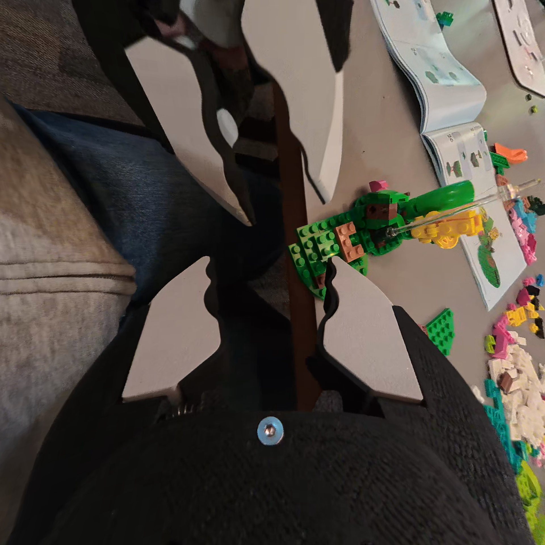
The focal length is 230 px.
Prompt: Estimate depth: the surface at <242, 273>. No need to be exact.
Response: 35 centimetres

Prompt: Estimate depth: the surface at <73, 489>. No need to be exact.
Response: 4 centimetres

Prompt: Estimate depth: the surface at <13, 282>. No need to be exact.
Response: 10 centimetres

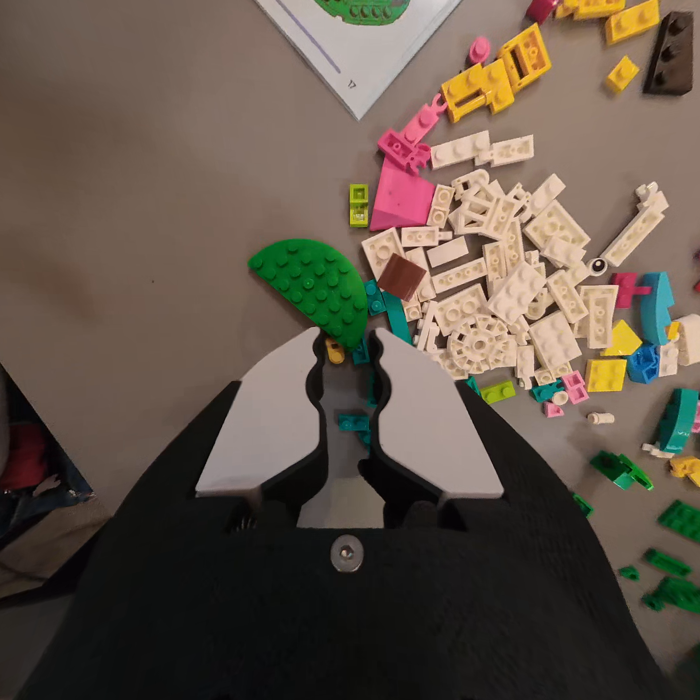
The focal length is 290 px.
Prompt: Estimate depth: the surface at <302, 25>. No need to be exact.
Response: 12 centimetres

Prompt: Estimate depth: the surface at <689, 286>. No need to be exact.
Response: 13 centimetres

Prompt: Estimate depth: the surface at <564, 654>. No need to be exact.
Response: 4 centimetres

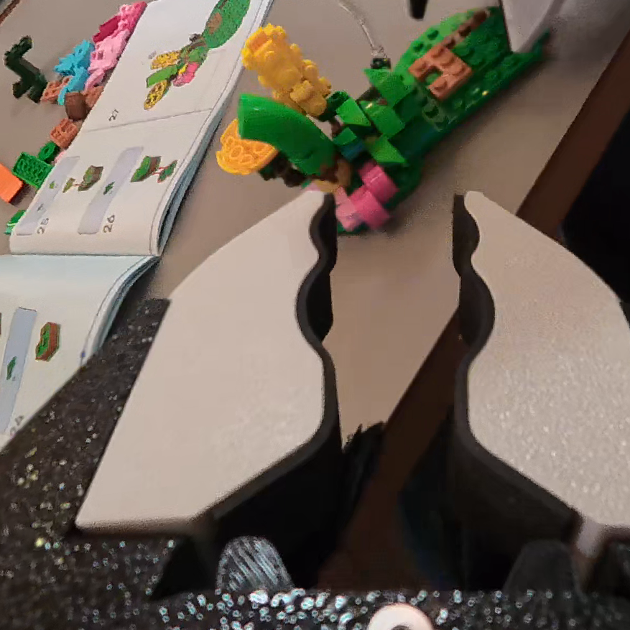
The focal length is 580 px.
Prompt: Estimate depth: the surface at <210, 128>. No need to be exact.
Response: 29 centimetres

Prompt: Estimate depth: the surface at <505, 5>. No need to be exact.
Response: 17 centimetres

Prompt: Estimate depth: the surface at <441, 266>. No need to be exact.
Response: 19 centimetres

